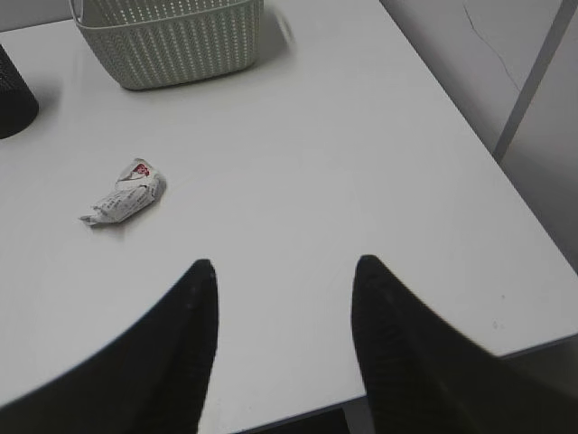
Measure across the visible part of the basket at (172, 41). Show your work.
True size ≈ 17.1 cm
Opposite edges: (89, 45), (257, 45)
Size in pixels = 257 − 89 = 168 px
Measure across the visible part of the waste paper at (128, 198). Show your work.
True size ≈ 6.7 cm
Opposite edges: (104, 225), (156, 169)
Size in pixels = √((156 − 104)² + (225 − 169)²) = 76 px
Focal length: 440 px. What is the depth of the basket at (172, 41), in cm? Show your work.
Depth = focal length × true size / size in pixels = 440 × 17.1 / 168 = 44.8 cm
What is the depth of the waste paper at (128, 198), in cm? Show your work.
Depth = focal length × true size / size in pixels = 440 × 6.7 / 76 = 38.8 cm
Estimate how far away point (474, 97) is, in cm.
47.3
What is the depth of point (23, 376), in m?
0.325
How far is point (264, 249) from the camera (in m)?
0.375
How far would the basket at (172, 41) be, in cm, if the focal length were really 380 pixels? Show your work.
Depth = focal length × true size / size in pixels = 380 × 17.1 / 168 = 38.7 cm
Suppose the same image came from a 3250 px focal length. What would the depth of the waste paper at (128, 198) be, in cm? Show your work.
Depth = focal length × true size / size in pixels = 3250 × 6.7 / 76 = 286.5 cm
